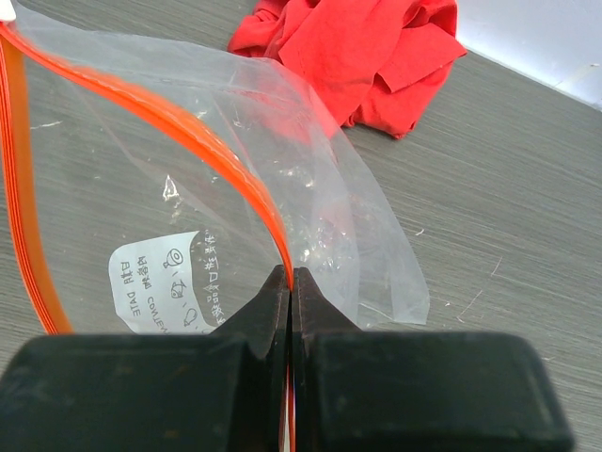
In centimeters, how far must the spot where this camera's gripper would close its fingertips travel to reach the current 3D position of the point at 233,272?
15.6

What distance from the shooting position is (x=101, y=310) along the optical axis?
25.7cm

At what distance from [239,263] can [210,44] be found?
23.3 centimetres

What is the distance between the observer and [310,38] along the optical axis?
1.022ft

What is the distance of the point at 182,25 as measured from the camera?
37.4 centimetres

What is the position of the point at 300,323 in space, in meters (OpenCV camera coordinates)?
(0.001, 0.022, 0.088)

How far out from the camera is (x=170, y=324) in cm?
27.1

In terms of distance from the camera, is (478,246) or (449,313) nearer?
(449,313)

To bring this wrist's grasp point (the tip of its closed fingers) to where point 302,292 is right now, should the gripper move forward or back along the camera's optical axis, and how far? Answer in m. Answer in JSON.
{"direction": "back", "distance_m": 0.038}

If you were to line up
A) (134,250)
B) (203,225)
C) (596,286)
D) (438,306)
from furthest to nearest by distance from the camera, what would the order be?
(596,286), (438,306), (203,225), (134,250)

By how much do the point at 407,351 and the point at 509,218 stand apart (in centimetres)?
43.8

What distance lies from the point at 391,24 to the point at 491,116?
22.4 centimetres

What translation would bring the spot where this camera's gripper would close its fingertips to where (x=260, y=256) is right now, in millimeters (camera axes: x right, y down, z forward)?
(-28, 4, 158)

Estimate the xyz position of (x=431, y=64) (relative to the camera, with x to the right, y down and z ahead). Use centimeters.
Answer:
(12.8, -15.7, 34.8)

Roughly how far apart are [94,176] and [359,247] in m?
0.228

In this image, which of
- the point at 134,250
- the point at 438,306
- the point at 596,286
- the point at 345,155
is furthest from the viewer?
the point at 596,286

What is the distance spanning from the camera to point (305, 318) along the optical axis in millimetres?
92

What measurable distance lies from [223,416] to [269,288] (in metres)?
0.084

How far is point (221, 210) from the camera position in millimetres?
311

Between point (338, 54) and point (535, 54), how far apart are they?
1.279ft

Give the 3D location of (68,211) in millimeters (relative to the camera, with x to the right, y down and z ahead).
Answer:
(-171, -14, 275)

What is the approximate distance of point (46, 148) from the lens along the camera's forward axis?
0.288m

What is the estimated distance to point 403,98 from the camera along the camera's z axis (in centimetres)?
36.0

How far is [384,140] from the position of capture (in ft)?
1.300

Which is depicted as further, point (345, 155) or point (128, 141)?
point (345, 155)

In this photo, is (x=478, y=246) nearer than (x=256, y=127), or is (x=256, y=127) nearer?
(x=256, y=127)

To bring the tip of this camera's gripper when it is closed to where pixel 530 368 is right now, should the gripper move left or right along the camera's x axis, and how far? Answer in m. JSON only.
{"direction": "right", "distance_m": 0.023}
